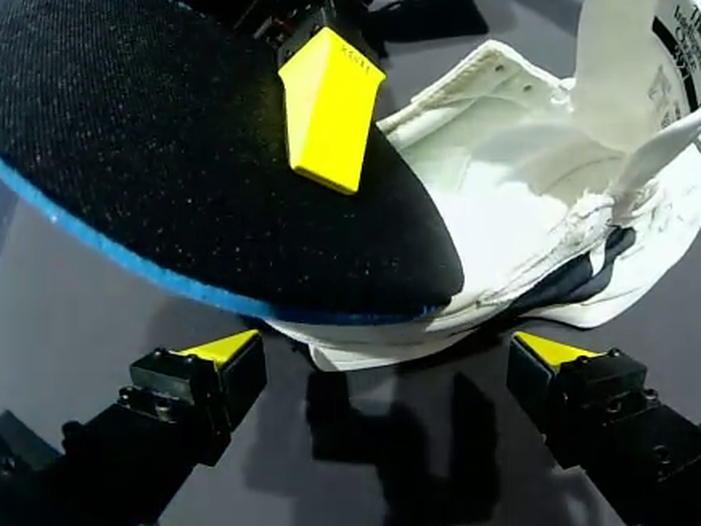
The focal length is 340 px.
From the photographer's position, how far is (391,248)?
3.62 inches

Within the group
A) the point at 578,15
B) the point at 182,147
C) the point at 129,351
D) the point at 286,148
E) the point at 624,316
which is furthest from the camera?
the point at 578,15

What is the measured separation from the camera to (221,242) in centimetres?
5.4

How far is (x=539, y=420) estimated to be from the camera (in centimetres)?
8.5

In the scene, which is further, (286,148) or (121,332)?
(121,332)

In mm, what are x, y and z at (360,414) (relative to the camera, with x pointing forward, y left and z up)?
(174, -3, -83)

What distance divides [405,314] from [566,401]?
0.049m

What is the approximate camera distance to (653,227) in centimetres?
12.0

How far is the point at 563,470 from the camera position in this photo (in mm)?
136

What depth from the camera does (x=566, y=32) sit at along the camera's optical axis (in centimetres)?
26.3

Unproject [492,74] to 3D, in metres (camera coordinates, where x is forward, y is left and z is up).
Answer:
(0.100, -0.050, 0.067)

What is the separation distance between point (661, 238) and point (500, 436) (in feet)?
0.449

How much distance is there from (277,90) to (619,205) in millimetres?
114

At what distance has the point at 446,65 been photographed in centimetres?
26.4

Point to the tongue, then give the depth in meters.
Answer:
[647, 42], 0.057 meters

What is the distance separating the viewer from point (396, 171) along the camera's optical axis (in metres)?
0.114

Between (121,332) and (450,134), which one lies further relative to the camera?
(121,332)

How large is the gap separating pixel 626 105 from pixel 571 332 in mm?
130
